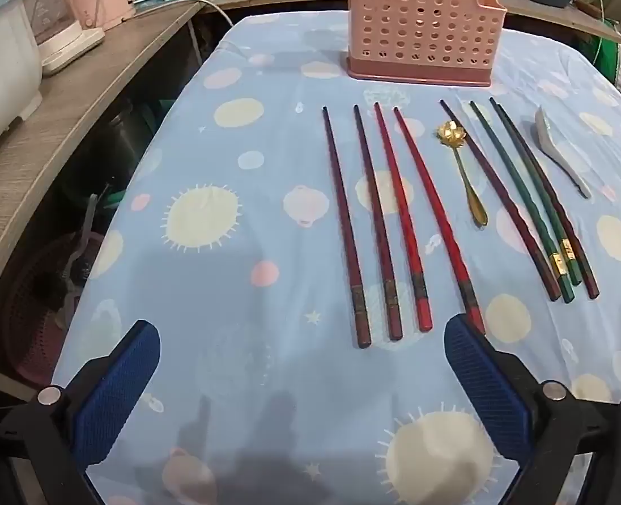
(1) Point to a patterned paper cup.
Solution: No patterned paper cup in this image.
